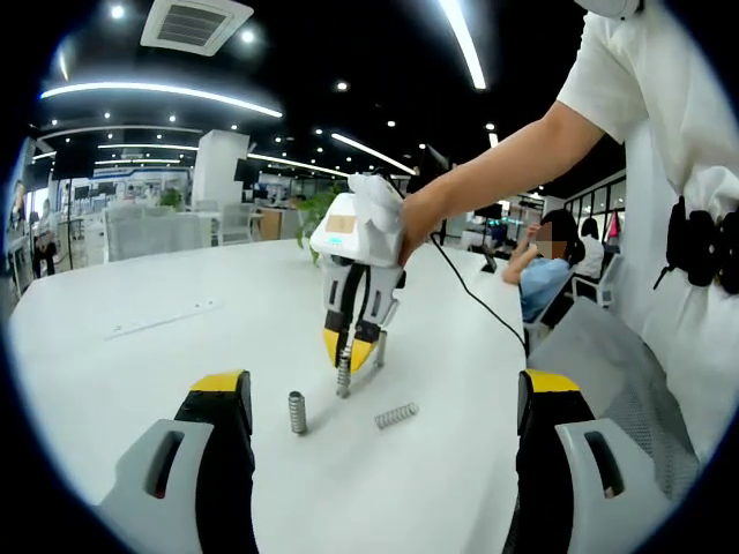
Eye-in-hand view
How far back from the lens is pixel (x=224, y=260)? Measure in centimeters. 76.1 cm.
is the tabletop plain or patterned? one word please plain
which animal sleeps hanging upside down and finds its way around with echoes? a bat
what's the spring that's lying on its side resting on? it's resting on the white table.
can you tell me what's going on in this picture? someone in a white top is using a hand-held gripper with yellow tips on small metal springs on a white table in an open office.
